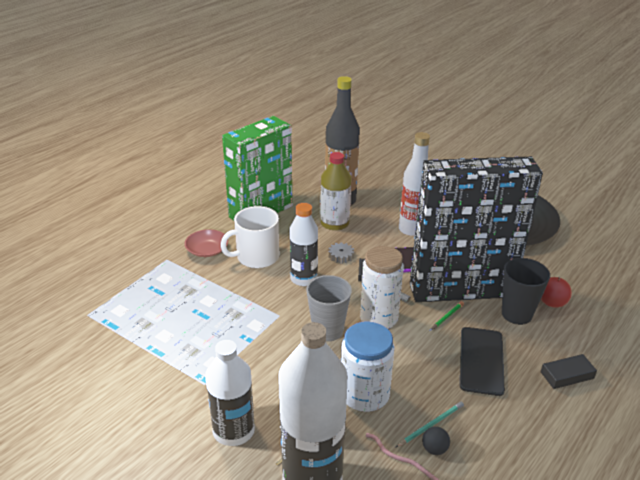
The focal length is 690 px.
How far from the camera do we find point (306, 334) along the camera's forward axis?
83.4 cm

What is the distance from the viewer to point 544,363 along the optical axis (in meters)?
1.194

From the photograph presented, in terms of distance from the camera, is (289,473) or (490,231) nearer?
(289,473)

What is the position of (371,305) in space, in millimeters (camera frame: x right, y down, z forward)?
(93, 118, 1253)

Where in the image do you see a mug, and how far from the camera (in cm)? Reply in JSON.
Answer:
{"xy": [255, 242], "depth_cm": 139.4}

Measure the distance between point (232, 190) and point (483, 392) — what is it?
68.7 cm

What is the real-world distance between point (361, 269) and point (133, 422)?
0.534 metres

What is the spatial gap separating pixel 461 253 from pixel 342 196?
0.319m

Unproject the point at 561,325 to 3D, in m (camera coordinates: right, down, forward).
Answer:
(0.454, 0.161, 1.304)

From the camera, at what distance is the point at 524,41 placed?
2497mm

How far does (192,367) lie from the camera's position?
3.962 ft

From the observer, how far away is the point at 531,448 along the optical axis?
107.9 cm

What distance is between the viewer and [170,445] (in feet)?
3.531

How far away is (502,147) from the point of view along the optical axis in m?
1.859

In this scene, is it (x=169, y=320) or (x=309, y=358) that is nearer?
(x=309, y=358)

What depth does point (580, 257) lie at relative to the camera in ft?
4.835

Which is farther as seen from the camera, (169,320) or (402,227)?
(402,227)

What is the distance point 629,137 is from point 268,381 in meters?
1.301
